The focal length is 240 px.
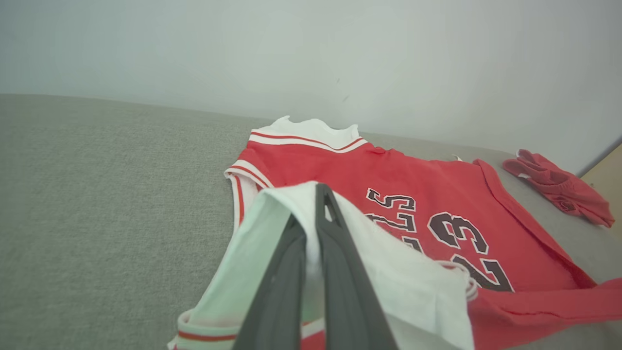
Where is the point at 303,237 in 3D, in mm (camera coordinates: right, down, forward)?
(-3, 18, 81)

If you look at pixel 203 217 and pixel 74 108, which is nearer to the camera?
pixel 203 217

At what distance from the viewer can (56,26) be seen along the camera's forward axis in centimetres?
35.6

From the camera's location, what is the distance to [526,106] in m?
0.687

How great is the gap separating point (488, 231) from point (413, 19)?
43.2cm

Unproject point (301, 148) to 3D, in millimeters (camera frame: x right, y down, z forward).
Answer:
(-14, -47, 303)

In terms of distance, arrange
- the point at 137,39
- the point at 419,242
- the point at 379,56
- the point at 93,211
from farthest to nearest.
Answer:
the point at 379,56 > the point at 137,39 > the point at 419,242 > the point at 93,211

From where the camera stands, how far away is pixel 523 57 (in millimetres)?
575

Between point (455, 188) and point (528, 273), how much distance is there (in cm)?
13.0

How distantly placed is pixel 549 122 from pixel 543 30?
0.357m

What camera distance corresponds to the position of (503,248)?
0.915 ft

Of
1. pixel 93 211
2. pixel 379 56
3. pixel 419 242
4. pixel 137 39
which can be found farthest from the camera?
pixel 379 56

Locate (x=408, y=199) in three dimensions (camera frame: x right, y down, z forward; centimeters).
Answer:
(12.1, 1.7, 29.8)

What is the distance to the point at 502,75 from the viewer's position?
59.7 cm

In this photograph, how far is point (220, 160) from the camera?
0.264 meters

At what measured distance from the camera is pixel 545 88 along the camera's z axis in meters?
0.656

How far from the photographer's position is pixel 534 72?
2.008 feet

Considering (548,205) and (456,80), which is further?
(456,80)

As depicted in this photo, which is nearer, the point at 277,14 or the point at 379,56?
the point at 277,14

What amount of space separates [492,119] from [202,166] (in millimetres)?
814

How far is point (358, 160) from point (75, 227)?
29.6 centimetres

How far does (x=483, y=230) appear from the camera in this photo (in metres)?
0.293

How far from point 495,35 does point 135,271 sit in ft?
2.523
